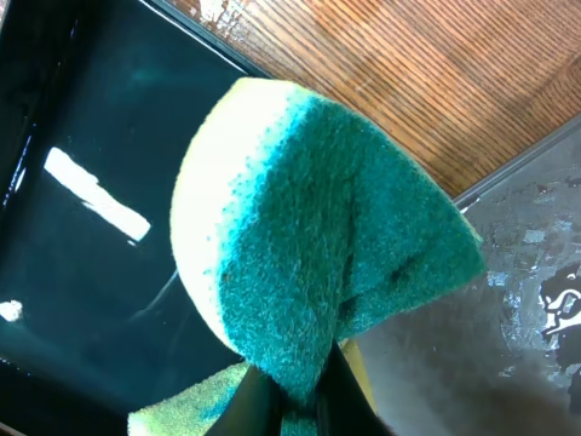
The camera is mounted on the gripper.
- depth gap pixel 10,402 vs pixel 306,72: 2.5 inches
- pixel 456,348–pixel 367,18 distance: 7.8 inches
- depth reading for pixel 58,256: 9.7 inches
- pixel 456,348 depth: 9.5 inches
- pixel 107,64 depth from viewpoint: 8.2 inches
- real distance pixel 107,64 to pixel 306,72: 4.1 inches
